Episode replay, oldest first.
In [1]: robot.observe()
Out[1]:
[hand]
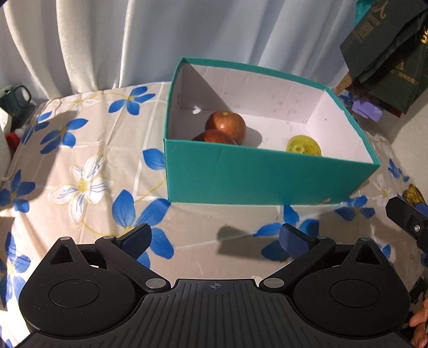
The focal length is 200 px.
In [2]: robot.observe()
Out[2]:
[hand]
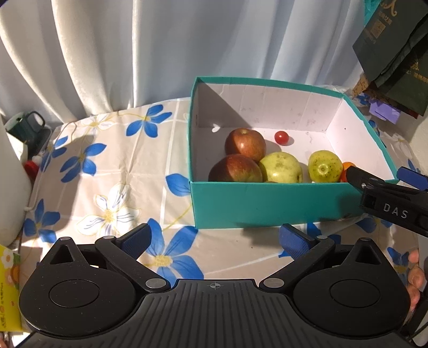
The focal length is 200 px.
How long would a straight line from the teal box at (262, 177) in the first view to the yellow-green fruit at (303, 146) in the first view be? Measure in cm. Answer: 11.5
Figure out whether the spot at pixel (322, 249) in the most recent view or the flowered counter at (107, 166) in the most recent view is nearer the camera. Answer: spot at pixel (322, 249) in the most recent view
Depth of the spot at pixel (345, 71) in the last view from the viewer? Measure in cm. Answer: 46.6
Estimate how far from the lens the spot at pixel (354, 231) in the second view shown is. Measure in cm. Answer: 25.4
